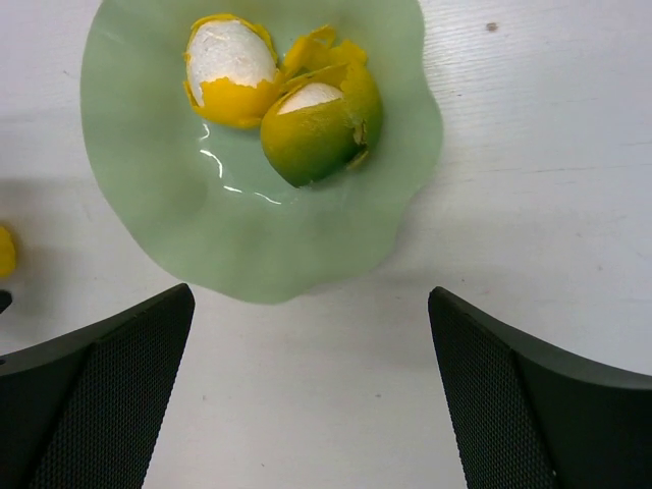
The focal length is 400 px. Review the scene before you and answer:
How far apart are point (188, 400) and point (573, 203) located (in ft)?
1.178

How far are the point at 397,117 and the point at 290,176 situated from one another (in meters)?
0.075

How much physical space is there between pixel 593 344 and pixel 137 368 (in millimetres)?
310

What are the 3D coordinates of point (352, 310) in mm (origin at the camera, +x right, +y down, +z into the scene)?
(21, 47, 319)

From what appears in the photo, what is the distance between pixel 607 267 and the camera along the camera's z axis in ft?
0.902

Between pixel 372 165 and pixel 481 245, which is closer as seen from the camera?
pixel 372 165

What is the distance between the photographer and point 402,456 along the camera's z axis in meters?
0.344

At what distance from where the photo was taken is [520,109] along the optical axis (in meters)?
0.261

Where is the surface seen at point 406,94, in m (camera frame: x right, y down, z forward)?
(0.046, -0.089, 0.226)

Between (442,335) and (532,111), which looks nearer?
(442,335)

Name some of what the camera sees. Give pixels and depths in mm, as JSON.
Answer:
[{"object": "bowl", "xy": [152, 194], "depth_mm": 280}]

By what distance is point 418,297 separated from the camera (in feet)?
1.005

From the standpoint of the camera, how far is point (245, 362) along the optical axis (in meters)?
0.350

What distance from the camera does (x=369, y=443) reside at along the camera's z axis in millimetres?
347

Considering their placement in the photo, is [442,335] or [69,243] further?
[69,243]

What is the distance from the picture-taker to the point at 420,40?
0.691ft

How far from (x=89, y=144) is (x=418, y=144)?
0.208 meters

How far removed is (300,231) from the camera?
0.940ft
